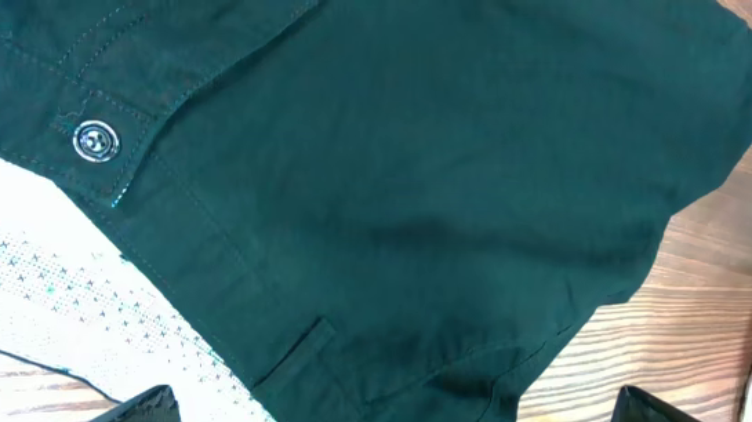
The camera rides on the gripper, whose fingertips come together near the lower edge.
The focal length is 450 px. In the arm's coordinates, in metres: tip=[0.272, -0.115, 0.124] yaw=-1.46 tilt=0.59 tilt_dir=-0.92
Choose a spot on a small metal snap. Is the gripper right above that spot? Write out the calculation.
Small metal snap: pixel (97, 139)
Where the gripper would land: (254, 276)
Offset right in the picture ≈ -0.058 m
Offset up in the picture ≈ 0.061 m
Picture right, in the arm's axes = (cos(yaw), sin(yaw)) = (cos(-1.46), sin(-1.46)) = (0.111, -0.994)
Picture up, in the arm's axes = (-sin(yaw), cos(yaw)) = (0.994, 0.111)
Move = offset right × picture right + offset up × picture up = -0.058 × (0.111, -0.994) + 0.061 × (0.994, 0.111) = (0.054, 0.064) m
New position = tip + move = (0.272, -0.115) + (0.054, 0.064) = (0.326, -0.051) m
Length of the move = √(0.054² + 0.064²) = 0.084 m
Lined up (within 0.02 m)? 0.084 ≥ 0.02, so no
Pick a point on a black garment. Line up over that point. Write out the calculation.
Black garment: pixel (396, 179)
Where the gripper would land: (254, 276)
Offset right in the picture ≈ 0.079 m
Offset up in the picture ≈ 0.046 m
Picture right, in the arm's axes = (cos(yaw), sin(yaw)) = (cos(-1.46), sin(-1.46)) = (0.111, -0.994)
Picture up, in the arm's axes = (-sin(yaw), cos(yaw)) = (0.994, 0.111)
Move = offset right × picture right + offset up × picture up = 0.079 × (0.111, -0.994) + 0.046 × (0.994, 0.111) = (0.054, -0.073) m
New position = tip + move = (0.272, -0.115) + (0.054, -0.073) = (0.326, -0.188) m
Length of the move = √(0.054² + (-0.073)²) = 0.091 m
Lined up to begin with (within 0.02 m)? 0.091 ≥ 0.02, so no
